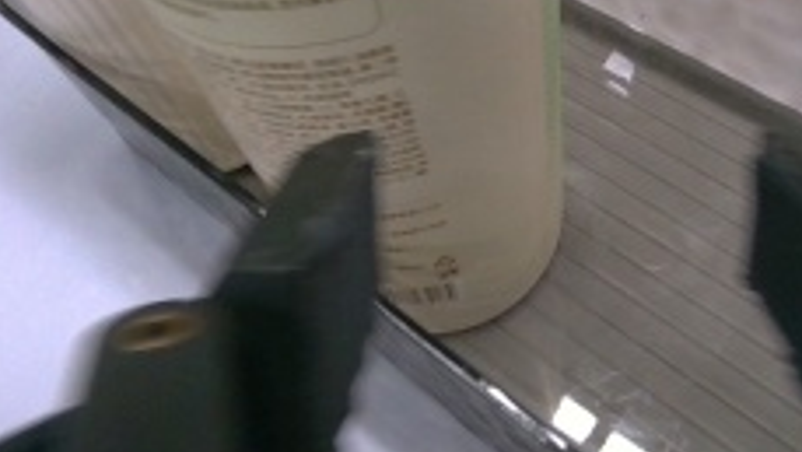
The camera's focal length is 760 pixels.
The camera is 8.8 in above the table.
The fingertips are 4.9 in off the table.
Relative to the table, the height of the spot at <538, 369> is 0.0 in.
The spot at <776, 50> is 0.9 in above the table.
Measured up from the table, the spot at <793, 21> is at 1.5 in.
